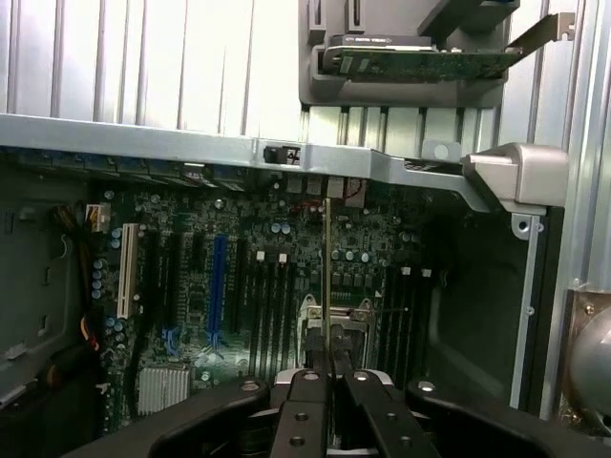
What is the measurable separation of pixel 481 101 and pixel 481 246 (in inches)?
6.91

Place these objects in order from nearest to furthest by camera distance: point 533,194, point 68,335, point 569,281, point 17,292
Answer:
point 533,194
point 17,292
point 68,335
point 569,281

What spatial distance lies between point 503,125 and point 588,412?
32.0cm

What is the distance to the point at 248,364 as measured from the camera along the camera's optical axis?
1.185ft

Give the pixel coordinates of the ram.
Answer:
(327,277)

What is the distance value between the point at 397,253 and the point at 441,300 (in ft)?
0.200

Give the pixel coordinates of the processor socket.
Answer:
(350, 323)

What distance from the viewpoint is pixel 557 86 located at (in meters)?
0.392

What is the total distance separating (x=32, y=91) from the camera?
350 millimetres

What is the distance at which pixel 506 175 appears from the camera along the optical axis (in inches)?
8.61

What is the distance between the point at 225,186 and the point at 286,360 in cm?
17.7

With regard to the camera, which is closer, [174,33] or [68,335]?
[68,335]

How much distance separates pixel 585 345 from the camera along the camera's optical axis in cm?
39.4

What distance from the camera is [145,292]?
1.144 ft

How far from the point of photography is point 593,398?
1.283ft

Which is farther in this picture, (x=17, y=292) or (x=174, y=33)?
(x=174, y=33)

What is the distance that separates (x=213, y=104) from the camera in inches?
14.31

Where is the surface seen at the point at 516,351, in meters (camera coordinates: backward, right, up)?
(-0.224, 0.128, -0.071)

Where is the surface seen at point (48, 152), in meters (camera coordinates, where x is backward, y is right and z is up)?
(-0.227, -0.157, 0.050)
